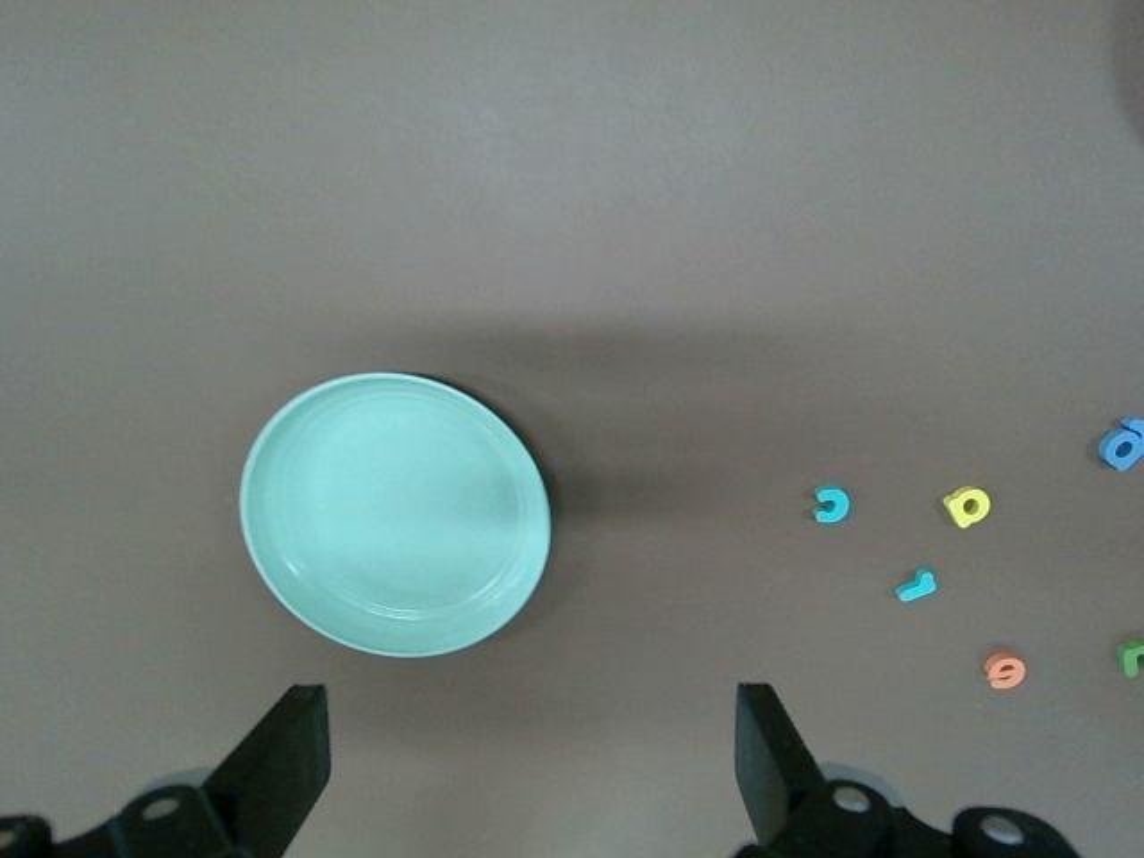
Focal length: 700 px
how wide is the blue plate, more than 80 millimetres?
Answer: yes
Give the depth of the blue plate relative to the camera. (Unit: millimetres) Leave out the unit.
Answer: 462
